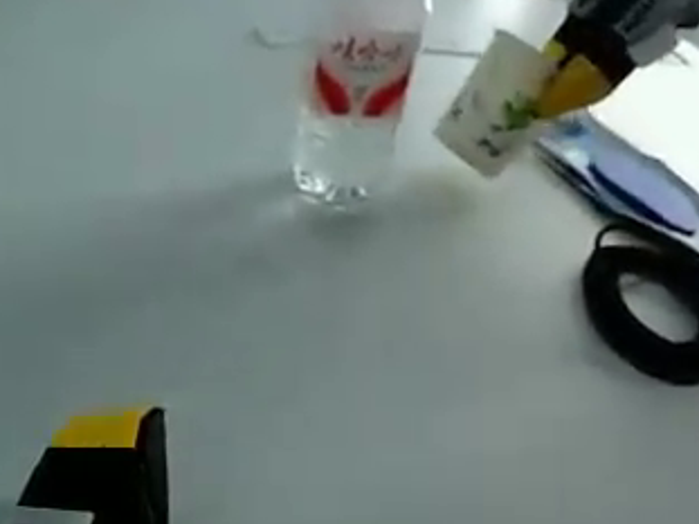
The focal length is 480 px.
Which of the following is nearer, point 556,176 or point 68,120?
point 68,120

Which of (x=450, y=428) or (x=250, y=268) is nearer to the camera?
(x=450, y=428)

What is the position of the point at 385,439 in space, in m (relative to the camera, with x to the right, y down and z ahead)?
(0.012, 0.070, 0.179)

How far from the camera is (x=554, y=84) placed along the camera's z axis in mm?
246

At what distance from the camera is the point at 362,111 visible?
0.23 metres

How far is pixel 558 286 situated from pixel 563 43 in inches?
5.81

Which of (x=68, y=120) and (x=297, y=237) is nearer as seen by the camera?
(x=297, y=237)

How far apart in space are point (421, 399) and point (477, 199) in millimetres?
163

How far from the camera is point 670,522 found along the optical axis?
15.2cm

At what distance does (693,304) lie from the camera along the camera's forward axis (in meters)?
0.26

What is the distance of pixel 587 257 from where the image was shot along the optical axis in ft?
0.92

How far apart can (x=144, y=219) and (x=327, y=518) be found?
179 mm

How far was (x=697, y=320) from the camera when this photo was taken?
0.25 m

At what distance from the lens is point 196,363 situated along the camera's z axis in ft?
0.62

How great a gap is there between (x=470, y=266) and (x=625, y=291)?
0.10m

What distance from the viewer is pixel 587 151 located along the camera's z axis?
0.38 meters

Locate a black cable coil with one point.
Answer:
[659,306]

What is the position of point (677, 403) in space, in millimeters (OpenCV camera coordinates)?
(169, 81, 201)
